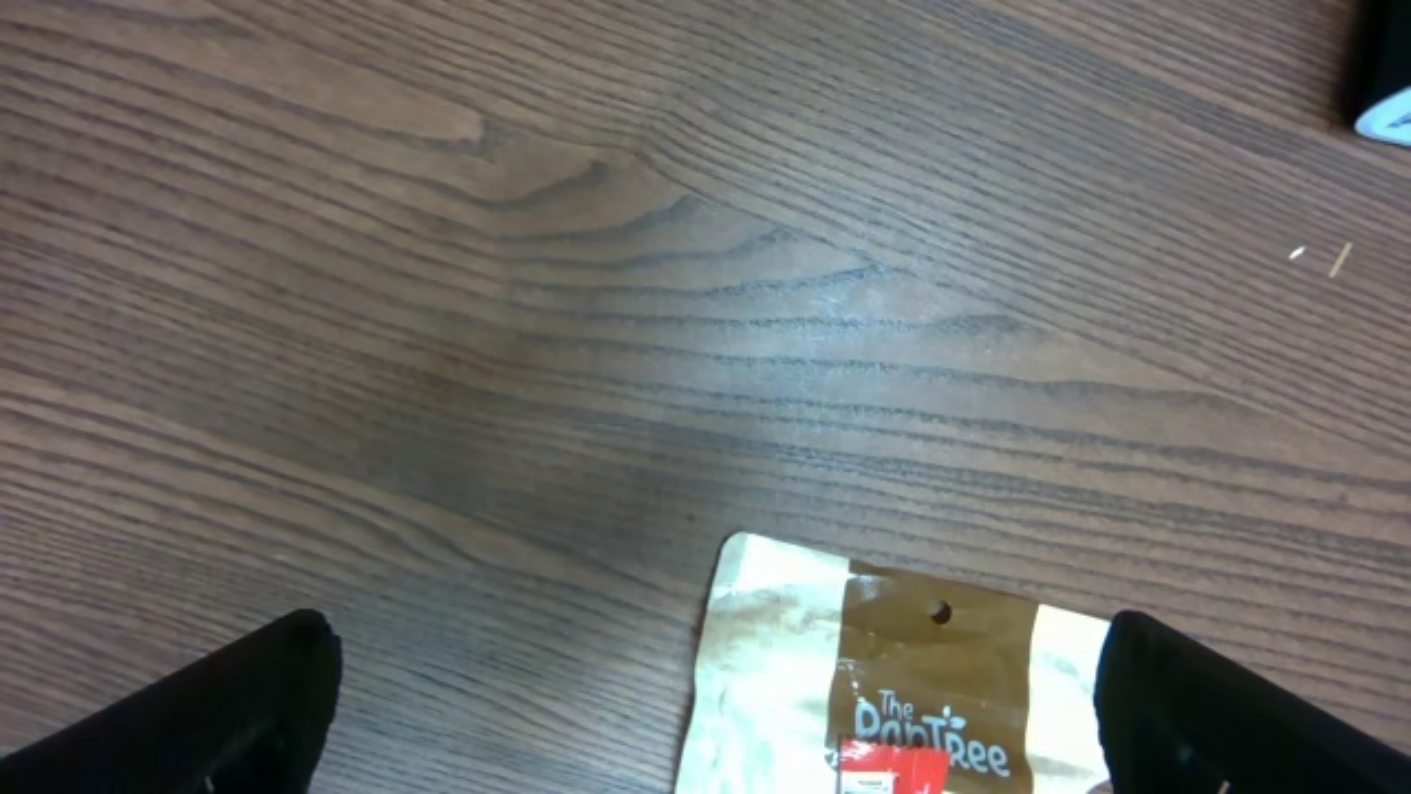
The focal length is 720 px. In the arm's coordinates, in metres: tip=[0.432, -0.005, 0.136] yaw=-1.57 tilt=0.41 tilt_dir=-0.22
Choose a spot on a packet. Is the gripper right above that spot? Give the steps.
Packet: at (860, 651)
Where the gripper would land: (665, 474)
Gap right in the image ≈ 0.068 m
Gap up in the image ≈ -0.061 m
Image right, in the arm's axes = (cos(yaw), sin(yaw)) = (cos(-1.57), sin(-1.57)) = (0.001, -1.000)
Image up, in the arm's axes = (-sin(yaw), cos(yaw)) = (1.000, 0.001)
Move = gap right * image right + gap up * image up = 0.068 * (0.001, -1.000) + (-0.061) * (1.000, 0.001) = (-0.061, -0.068) m
New position = tip + move = (0.432, -0.005) + (-0.061, -0.068) = (0.371, -0.073) m
Distance to move = sqrt((-0.061)^2 + (-0.068)^2) = 0.091 m
Lined up (within 0.02 m)? 0.091 >= 0.02, so no
